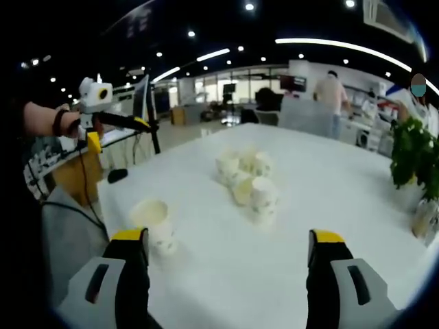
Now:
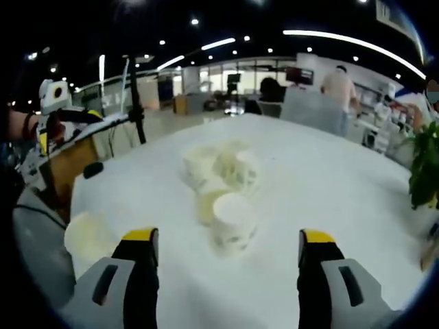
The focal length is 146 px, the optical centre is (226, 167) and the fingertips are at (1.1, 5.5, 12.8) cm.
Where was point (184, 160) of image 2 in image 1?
[216, 160]
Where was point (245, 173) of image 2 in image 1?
[263, 168]
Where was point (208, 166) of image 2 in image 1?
[235, 164]
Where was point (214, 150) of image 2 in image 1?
[238, 153]
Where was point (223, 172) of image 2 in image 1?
[246, 168]
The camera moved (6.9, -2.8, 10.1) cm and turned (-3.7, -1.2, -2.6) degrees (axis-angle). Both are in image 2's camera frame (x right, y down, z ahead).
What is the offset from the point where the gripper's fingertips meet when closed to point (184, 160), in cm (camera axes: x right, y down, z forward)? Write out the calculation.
Same point in image 1: (216, 160)
Lens distortion: small
Corrected for the turn = (216, 160) rotated by (3.7, 1.2, 2.6) degrees = (220, 150)
Shift in x = 220 - 184 = 36 px
Pixels from centre = 220 - 226 = -6 px
Depth = (focal length * move right - pixels from centre * move ahead) / shift = (146 * 6.9 - (-6) * 10.1) / 36 = (1007.4 - (-60.6)) / 36 = 1068 / 36 = 29.7 cm
Right of the camera ≈ -8.8 cm
Down from the camera ≈ -1.3 cm
Offset = (right, down, depth) - fingertips = (-8.8, -1.3, 29.7) - (1.1, 5.5, 12.8) = (-9.9, -6.8, 16.9) cm
Between the fingers? no
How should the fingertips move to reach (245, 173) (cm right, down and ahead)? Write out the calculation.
Same point in image 1: (263, 168)
Lens distortion: too large to triangulate
Depth by eye ≈ 26.6 cm
Right of the camera = (x - centre x) * depth / focal length = (245 - 226) * 26.6 / 146 = 3.5 cm
Down from the camera = (y - centre y) * depth / focal length = (173 - 167) * 26.6 / 146 = 1.1 cm
Offset = (right, down, depth) - fingertips = (3.5, 1.1, 26.6) - (1.1, 5.5, 12.8) = (2.4, -4.4, 13.8) cm
Between the fingers? no
